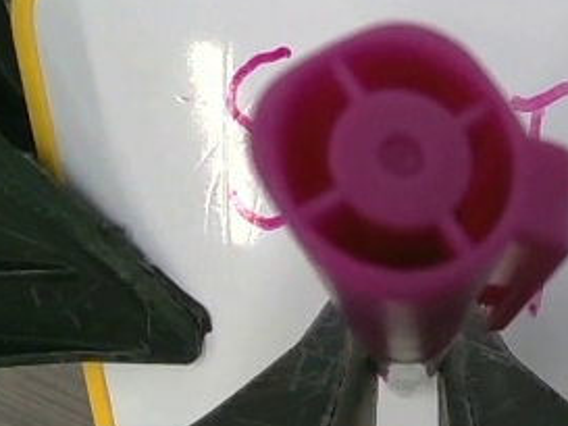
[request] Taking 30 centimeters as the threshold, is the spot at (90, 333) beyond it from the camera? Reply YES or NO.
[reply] NO
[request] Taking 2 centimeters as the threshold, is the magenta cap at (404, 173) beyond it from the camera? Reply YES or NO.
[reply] YES
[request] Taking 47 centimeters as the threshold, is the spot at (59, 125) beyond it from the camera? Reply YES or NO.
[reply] NO
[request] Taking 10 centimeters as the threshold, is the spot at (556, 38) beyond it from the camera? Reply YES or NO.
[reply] YES
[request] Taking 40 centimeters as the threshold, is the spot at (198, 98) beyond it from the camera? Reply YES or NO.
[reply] NO
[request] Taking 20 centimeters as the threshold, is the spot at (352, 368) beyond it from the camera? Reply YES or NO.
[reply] NO
